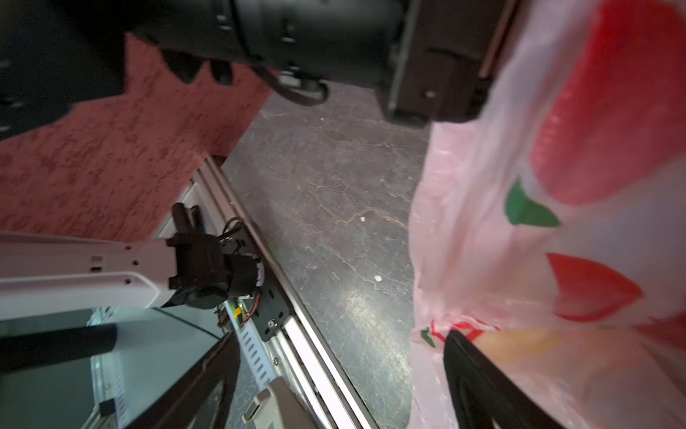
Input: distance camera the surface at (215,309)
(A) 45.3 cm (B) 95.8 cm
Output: A
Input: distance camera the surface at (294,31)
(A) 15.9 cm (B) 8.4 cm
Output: B
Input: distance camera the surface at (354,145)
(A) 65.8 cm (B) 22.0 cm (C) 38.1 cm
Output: C
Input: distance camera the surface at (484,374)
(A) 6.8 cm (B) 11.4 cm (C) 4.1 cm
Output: A
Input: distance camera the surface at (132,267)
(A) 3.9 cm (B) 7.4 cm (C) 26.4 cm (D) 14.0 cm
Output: C
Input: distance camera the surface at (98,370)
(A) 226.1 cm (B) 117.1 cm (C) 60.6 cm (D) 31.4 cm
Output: C
